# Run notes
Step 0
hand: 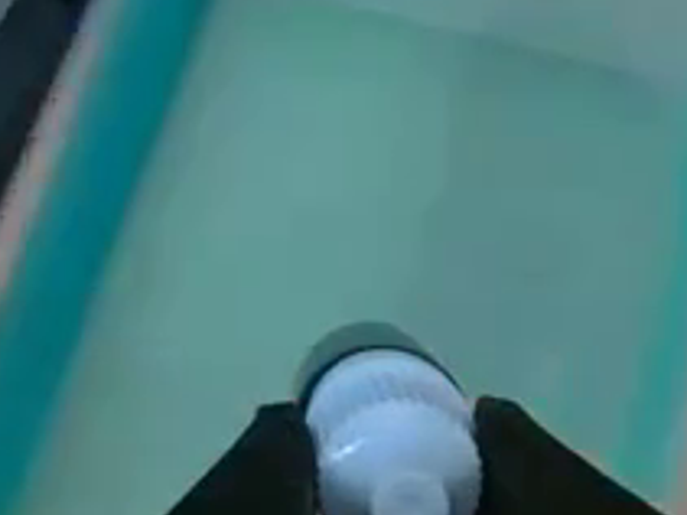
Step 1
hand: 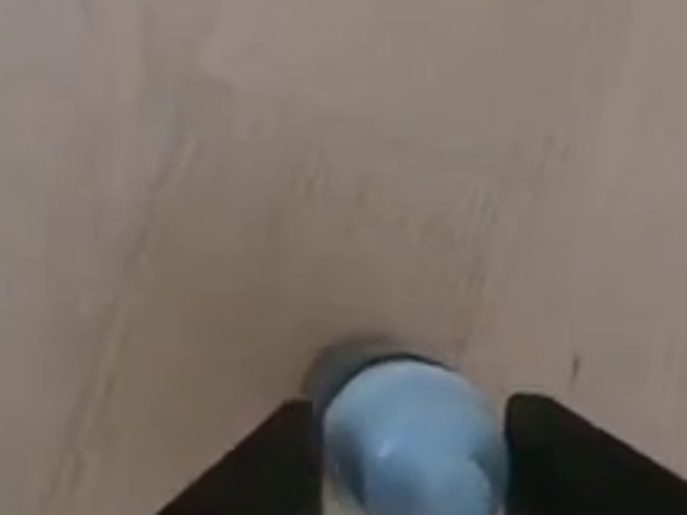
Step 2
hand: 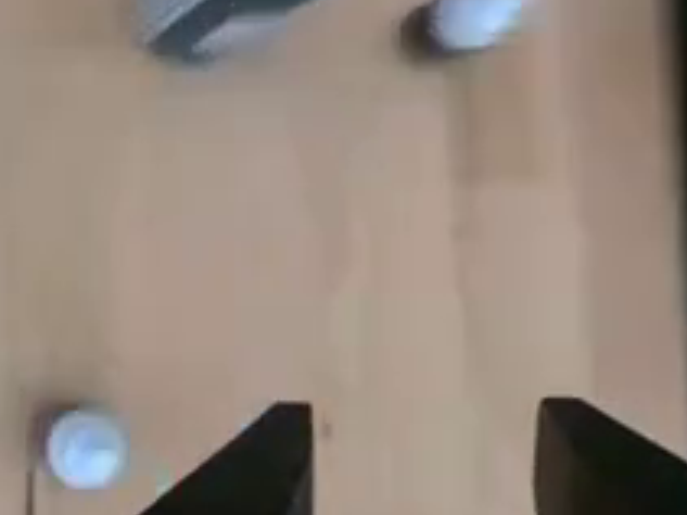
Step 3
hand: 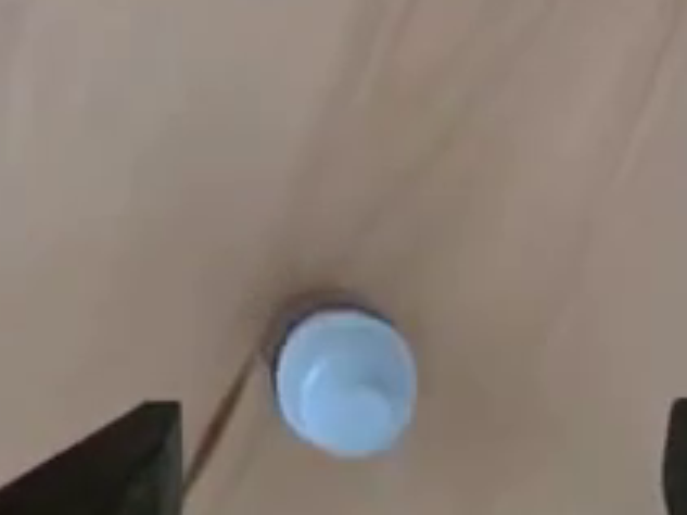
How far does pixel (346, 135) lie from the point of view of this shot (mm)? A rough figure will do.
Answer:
164
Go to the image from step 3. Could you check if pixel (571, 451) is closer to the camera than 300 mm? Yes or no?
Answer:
yes
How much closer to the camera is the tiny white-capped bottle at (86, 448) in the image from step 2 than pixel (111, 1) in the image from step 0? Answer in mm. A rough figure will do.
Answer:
49
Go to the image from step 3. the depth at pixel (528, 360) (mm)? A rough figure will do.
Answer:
171
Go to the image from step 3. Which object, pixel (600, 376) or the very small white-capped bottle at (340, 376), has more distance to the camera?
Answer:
pixel (600, 376)
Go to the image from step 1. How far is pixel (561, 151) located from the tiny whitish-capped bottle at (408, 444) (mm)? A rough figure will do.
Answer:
58
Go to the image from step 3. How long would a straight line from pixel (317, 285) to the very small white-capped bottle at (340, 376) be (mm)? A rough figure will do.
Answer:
36
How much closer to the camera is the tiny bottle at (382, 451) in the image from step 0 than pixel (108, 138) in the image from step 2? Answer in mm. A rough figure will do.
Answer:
199
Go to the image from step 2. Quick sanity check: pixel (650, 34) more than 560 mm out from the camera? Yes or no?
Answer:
no
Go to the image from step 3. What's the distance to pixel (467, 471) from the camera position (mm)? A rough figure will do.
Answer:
171
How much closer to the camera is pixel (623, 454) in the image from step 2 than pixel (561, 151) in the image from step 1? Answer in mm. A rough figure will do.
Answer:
49
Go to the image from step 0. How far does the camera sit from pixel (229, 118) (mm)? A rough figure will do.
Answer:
356
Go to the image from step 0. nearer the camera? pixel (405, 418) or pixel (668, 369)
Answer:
pixel (405, 418)
